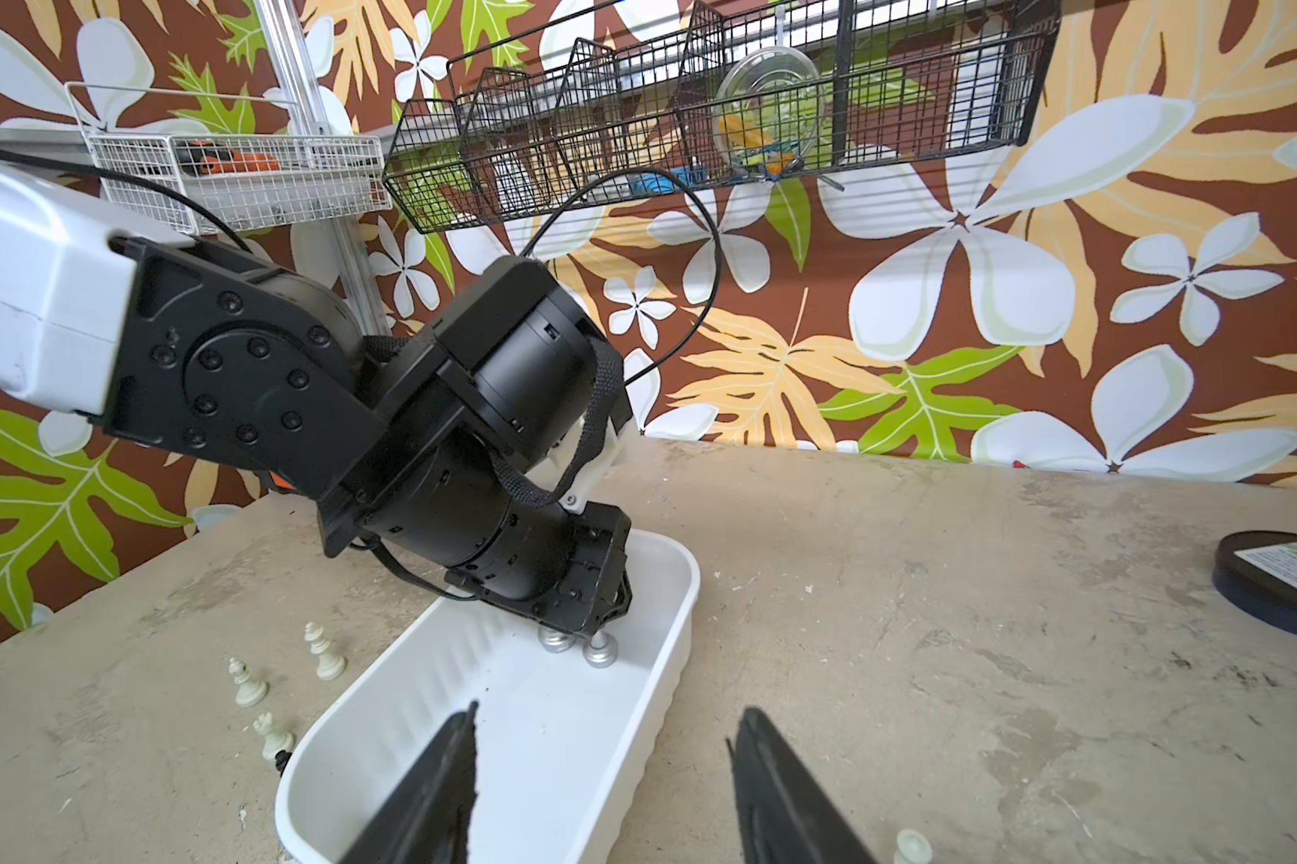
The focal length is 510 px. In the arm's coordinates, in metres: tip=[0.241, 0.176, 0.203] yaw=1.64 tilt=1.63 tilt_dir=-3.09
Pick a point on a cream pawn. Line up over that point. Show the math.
Cream pawn: at (910, 855)
Going straight down, the gripper lands: below the image
Gap right in the image ≈ 0.102 m
Gap up in the image ≈ 0.061 m
Image right, in the arm's axes = (cos(yaw), sin(yaw)) = (cos(1.64), sin(1.64)) = (-0.069, 0.998)
Image up, in the arm's axes = (-sin(yaw), cos(yaw)) = (-0.998, -0.069)
Move = gap right × image right + gap up × image up = 0.102 × (-0.069, 0.998) + 0.061 × (-0.998, -0.069) = (-0.068, 0.098) m
Goal = tip + move = (0.241, 0.176) + (-0.068, 0.098) = (0.173, 0.274) m
Length of the move = √((-0.068)² + 0.098²) = 0.119 m
Lined up already (within 0.02 m)? 0.119 ≥ 0.02, so no
